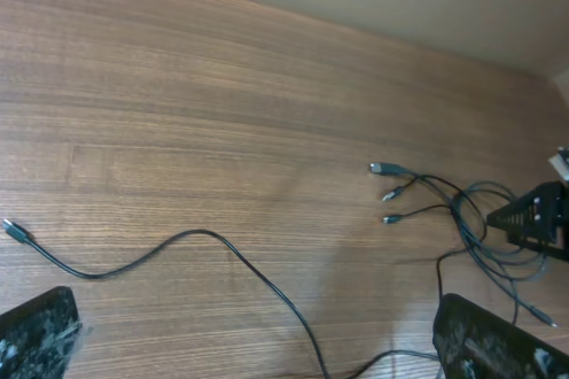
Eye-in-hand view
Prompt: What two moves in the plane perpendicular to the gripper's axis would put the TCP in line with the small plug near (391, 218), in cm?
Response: To center the small plug near (391, 218) on the tool axis, the gripper moves 16.7 centimetres to the right and 18.5 centimetres down.

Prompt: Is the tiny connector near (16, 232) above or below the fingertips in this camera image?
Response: In the camera image, the tiny connector near (16, 232) is above the fingertips.

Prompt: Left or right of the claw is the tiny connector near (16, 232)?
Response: Confirmed: left.

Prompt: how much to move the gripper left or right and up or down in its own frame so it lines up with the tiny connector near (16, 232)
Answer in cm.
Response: Go 20.8 centimetres to the left and 10.8 centimetres down.

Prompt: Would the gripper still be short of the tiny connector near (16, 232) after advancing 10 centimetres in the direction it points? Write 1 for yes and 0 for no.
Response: 1

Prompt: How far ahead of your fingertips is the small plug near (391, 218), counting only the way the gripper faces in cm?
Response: Approx. 33.5 centimetres.

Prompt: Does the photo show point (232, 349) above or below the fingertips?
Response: In the photo, point (232, 349) is below the fingertips.

